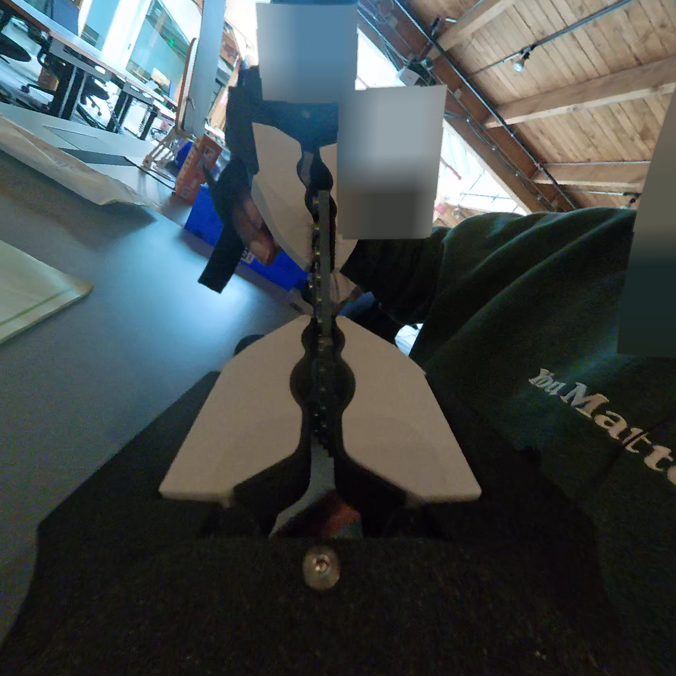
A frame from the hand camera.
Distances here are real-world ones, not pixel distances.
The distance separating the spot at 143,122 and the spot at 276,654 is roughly 579.6 cm.
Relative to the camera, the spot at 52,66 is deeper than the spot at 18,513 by 287.6 cm.
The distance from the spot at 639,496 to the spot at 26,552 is 28.7 cm.
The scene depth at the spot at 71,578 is 4.9 cm.
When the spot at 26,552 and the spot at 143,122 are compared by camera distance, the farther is the spot at 143,122.
